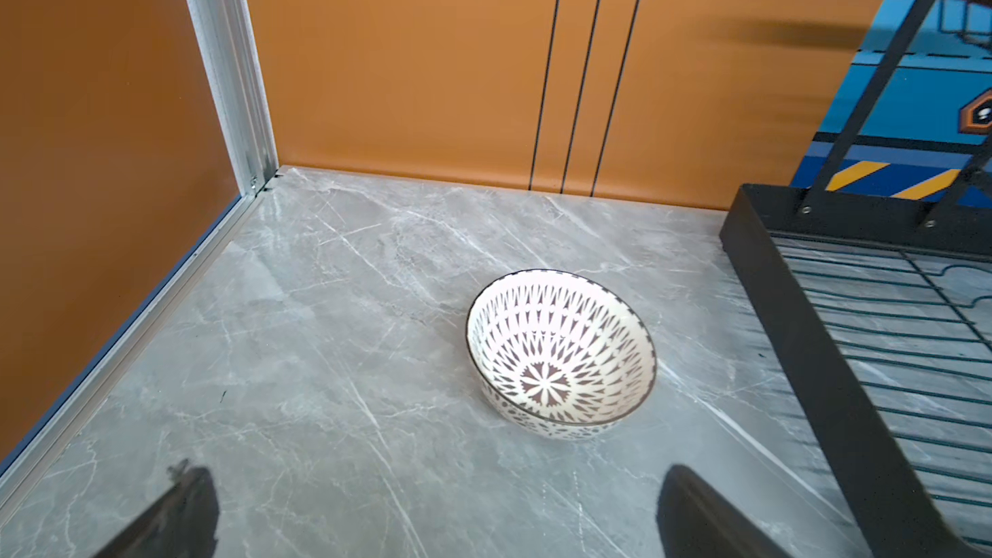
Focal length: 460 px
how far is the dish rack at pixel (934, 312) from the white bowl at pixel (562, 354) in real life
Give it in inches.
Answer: 12.2 in
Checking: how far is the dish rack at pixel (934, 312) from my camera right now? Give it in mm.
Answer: 364 mm
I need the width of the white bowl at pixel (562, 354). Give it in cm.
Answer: 10.9 cm
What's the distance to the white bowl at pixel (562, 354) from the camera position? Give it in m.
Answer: 0.325 m
